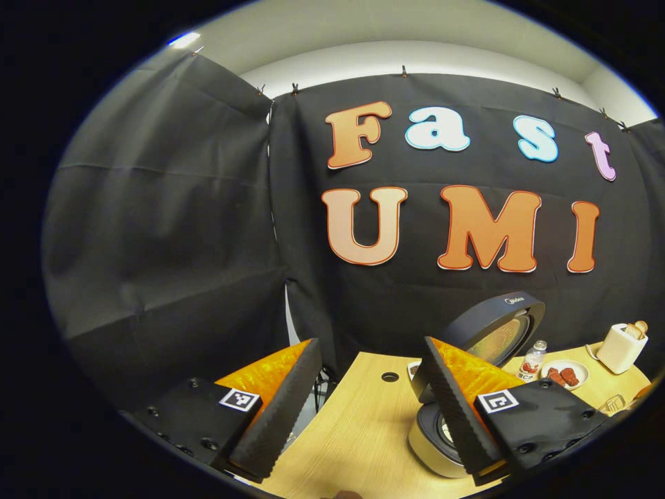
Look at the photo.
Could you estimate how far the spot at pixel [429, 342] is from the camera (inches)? About 5.0 in from the camera.
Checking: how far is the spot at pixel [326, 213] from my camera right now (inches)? Approximately 35.5 in.
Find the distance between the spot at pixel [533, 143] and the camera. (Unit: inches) Somewhere near 18.1 in.
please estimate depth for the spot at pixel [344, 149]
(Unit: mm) 806 mm or so.
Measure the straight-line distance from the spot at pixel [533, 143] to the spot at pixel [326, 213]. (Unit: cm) Around 90.4 cm.
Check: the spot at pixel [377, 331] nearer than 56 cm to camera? No.
